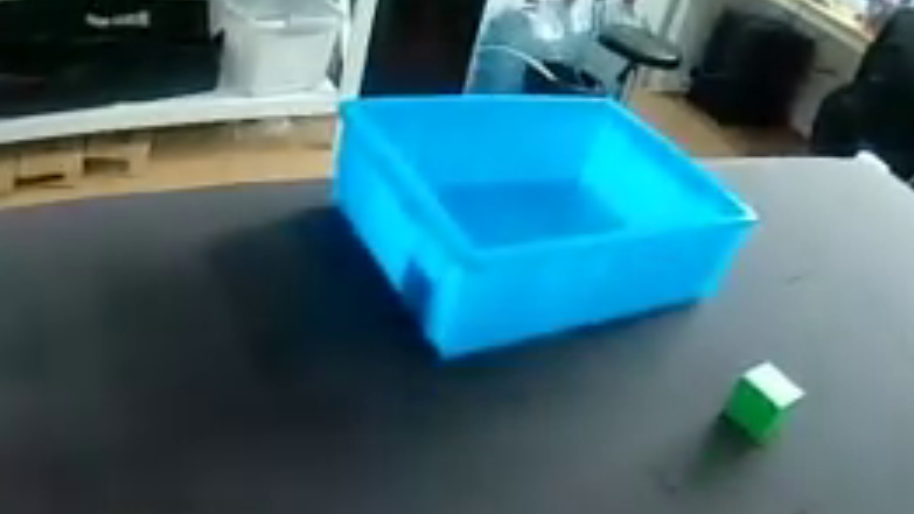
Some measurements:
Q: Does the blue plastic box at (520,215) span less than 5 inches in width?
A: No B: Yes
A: A
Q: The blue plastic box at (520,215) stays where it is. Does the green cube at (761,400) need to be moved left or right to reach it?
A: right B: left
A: B
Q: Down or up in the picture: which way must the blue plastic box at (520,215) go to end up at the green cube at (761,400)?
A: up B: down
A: B
